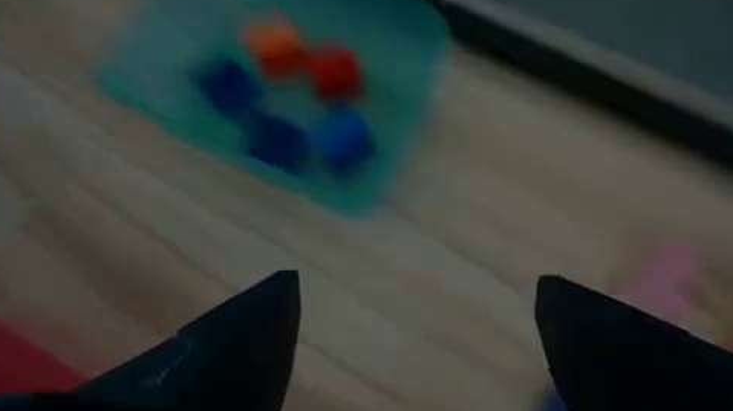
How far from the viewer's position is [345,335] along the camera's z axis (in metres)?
0.30

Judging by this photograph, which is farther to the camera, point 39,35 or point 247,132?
point 39,35

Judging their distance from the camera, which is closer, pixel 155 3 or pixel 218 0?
pixel 155 3

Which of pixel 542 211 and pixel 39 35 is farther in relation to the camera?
pixel 39 35

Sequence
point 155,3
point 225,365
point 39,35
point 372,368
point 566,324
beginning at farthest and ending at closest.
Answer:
point 39,35 → point 155,3 → point 372,368 → point 566,324 → point 225,365

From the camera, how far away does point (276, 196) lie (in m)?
0.33

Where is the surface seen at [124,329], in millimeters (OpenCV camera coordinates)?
(-154, 79, 318)

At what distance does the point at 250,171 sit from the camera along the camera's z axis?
34.1cm

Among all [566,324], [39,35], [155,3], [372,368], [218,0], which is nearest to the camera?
[566,324]

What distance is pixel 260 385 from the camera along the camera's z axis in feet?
0.27

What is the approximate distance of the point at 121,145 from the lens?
0.36 m

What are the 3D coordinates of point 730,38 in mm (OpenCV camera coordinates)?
(246, -113, 328)

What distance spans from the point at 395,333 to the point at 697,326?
0.573ft

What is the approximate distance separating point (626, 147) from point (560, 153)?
0.04 metres

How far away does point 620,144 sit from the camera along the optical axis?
0.32m

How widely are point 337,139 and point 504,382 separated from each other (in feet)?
0.57

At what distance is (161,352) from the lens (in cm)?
6.9

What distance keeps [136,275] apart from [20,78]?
19.3cm

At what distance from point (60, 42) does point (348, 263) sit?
0.29 m

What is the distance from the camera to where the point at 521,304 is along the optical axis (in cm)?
29.6

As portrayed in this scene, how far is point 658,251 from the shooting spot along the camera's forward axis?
29.1 cm

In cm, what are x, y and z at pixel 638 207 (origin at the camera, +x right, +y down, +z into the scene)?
(17.0, 0.1, 30.4)

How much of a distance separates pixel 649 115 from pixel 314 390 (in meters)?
0.27
